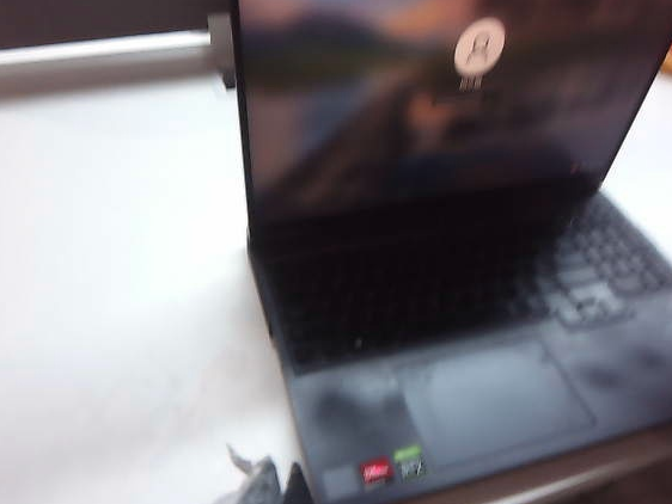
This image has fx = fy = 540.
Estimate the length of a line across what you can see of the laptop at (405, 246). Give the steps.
Physical size: about 36.6 cm
Endpoints: (249, 248), (651, 243)
Size in pixels = sqrt((651 - 249)^2 + (248 - 243)^2) = 402 px
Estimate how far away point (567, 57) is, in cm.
42.0
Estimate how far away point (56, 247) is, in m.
0.492
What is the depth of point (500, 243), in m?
0.493
